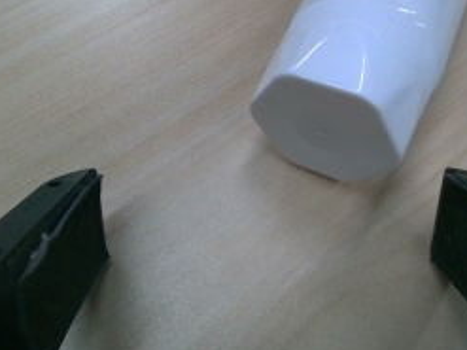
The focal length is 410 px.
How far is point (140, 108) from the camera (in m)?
0.126
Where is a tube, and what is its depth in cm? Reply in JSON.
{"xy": [352, 74], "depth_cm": 8.3}
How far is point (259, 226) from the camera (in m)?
0.109
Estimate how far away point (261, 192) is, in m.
0.114
